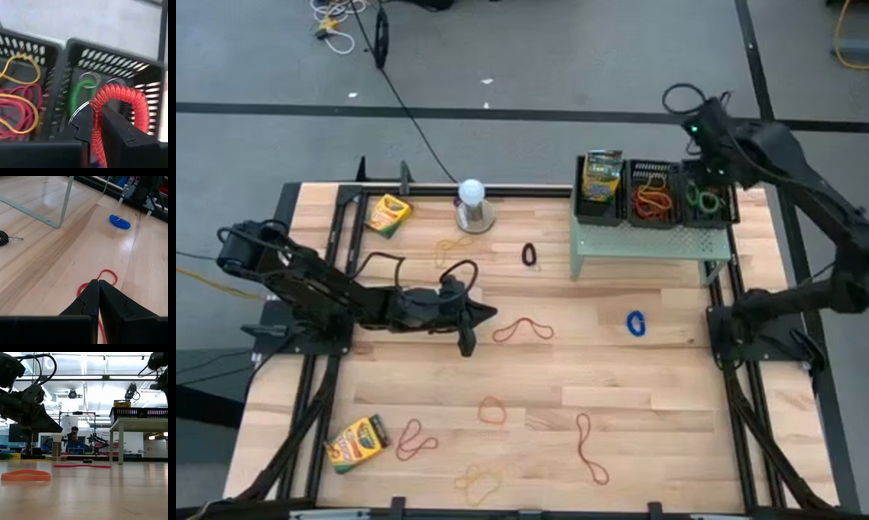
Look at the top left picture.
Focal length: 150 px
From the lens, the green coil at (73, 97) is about 18.1 cm away.
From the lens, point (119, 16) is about 110.0 cm away.
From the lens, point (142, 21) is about 114.6 cm away.
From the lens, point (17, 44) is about 15.1 cm away.
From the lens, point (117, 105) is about 19.7 cm away.
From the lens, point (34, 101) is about 17.8 cm away.
